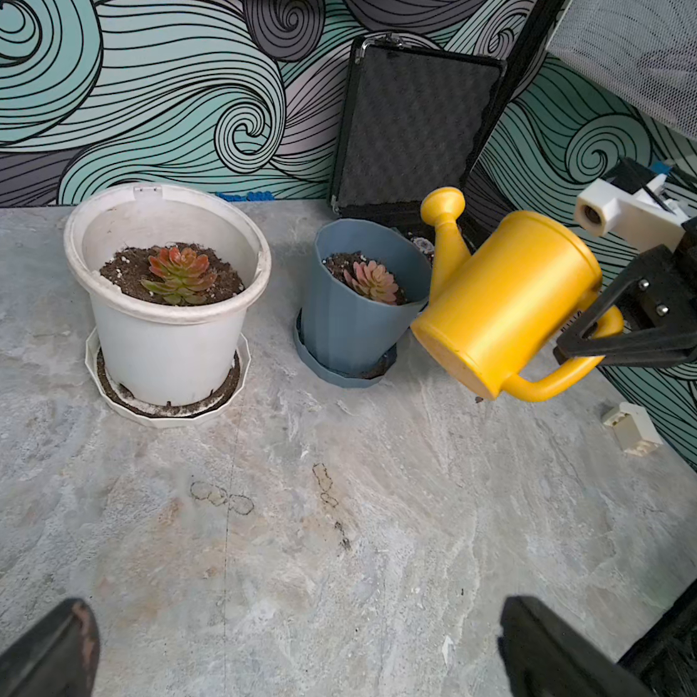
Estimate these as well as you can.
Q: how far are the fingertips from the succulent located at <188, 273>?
The fingertips are 0.335 m from the succulent located at <188, 273>.
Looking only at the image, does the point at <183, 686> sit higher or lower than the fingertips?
In the image, the point at <183, 686> appears lower than the fingertips.
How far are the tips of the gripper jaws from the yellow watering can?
About 0.298 m straight-line.
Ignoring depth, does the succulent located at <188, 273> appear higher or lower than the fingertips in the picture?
In the picture, the succulent located at <188, 273> appears higher than the fingertips.
